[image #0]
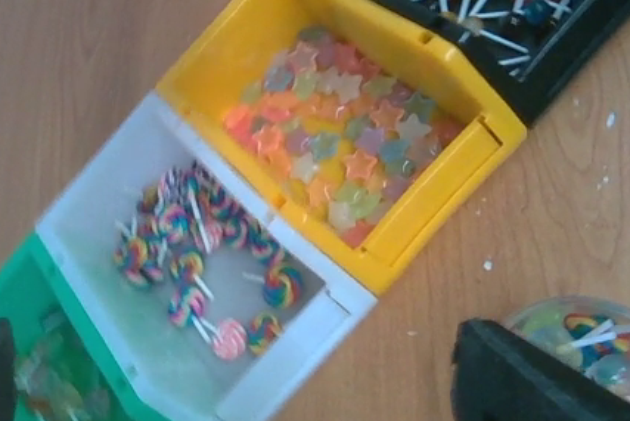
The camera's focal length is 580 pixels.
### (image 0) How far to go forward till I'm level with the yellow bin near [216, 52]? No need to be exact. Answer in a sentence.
Moving straight along its axis, the tool tip reaches the level of the yellow bin near [216, 52] after 12 inches.

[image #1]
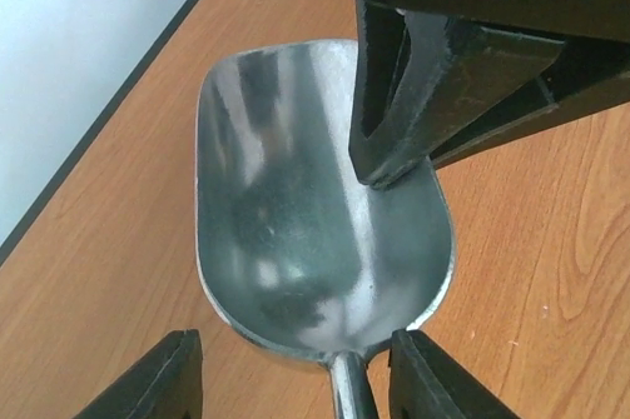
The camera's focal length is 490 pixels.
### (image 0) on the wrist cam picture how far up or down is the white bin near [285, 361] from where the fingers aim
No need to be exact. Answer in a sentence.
For the arm to point straight at the white bin near [285, 361], its up/down shift in the gripper's own frame is 6 inches down.

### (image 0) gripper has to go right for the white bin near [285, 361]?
yes

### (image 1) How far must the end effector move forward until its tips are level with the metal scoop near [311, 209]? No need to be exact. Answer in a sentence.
The gripper's remaining advance to be level with the metal scoop near [311, 209] is 2 inches.

